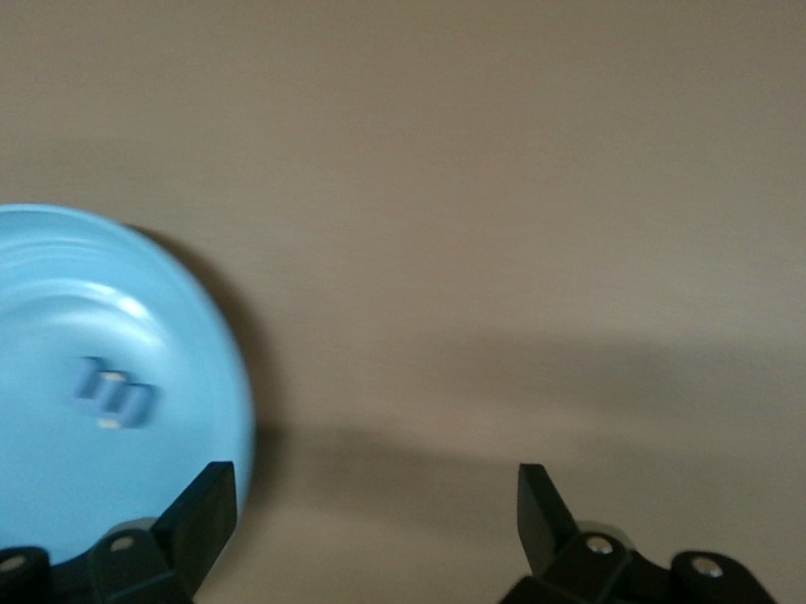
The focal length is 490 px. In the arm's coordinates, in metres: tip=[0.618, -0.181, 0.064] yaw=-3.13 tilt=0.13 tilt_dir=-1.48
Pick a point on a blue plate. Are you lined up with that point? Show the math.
Blue plate: at (51, 302)
Going straight down, the gripper lands at: (387, 444)
Gap right in the picture ≈ -0.159 m
Gap up in the picture ≈ 0.071 m
Picture right, in the arm's axes = (cos(yaw), sin(yaw)) = (cos(-3.13), sin(-3.13)) = (-1.000, -0.012)
Picture up, in the arm's axes = (-sin(yaw), cos(yaw)) = (0.012, -1.000)
Move = gap right × picture right + gap up × picture up = -0.159 × (-1.000, -0.012) + 0.071 × (0.012, -1.000) = (0.160, -0.069) m
New position = tip + move = (0.618, -0.181) + (0.160, -0.069) = (0.778, -0.250) m
Length of the move = √(0.160² + (-0.069)²) = 0.174 m
Lined up (within 0.02 m)? 0.174 ≥ 0.02, so no
